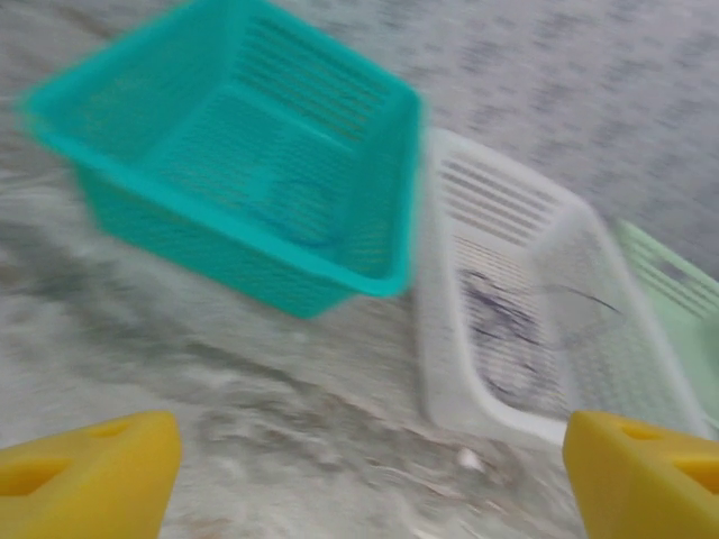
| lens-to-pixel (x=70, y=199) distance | 0.344 m |
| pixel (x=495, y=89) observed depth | 0.577 m |
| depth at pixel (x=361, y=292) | 0.288 m |
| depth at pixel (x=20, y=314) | 0.280 m |
